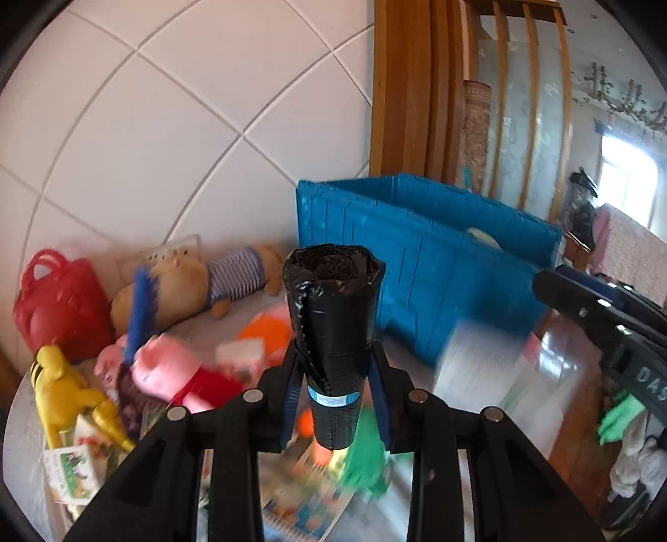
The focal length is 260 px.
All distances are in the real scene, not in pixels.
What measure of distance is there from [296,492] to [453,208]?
0.759m

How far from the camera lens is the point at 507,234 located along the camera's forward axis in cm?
55.1

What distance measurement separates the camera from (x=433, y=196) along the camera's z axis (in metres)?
0.708

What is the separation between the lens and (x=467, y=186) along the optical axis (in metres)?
1.079

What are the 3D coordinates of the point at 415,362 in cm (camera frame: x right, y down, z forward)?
(17.4, 16.9, 50.1)

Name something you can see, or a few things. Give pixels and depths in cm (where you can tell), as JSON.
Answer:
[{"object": "blue crate", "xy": [417, 267], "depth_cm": 37.6}, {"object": "bear", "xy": [188, 284], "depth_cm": 52.3}, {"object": "box", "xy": [480, 367]}, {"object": "table", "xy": [250, 309], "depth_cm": 63.6}, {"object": "black roll", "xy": [334, 325], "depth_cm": 8.0}]

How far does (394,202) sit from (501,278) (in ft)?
1.986

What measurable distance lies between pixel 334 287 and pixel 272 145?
28.04 inches

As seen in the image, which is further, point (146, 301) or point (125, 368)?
point (146, 301)

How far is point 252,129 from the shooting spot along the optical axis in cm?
58.5

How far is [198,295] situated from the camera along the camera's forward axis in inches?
21.54

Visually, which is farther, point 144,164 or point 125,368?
point 144,164

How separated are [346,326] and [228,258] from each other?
61.1cm

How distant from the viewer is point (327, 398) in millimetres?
104

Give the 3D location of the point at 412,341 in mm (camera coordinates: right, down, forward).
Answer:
(143, 107, 434)

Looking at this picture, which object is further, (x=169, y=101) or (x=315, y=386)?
(x=169, y=101)

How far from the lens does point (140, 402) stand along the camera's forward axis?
0.267 metres

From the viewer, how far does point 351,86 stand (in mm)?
679
